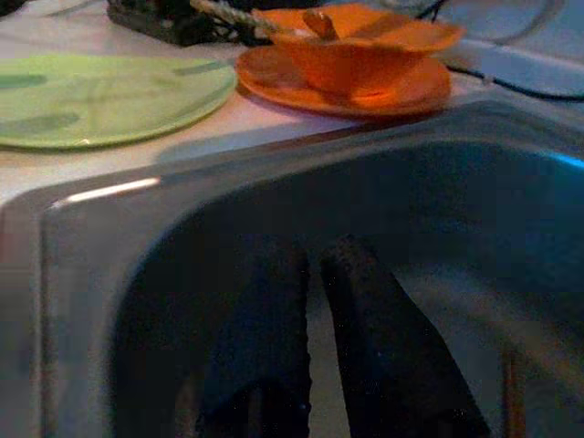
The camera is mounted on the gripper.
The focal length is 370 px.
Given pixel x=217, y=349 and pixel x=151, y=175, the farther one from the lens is pixel x=151, y=175.
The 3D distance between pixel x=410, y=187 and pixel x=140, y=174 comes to 21 cm.
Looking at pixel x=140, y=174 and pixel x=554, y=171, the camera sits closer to pixel x=140, y=174.
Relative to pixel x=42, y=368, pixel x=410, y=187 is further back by 18 cm.
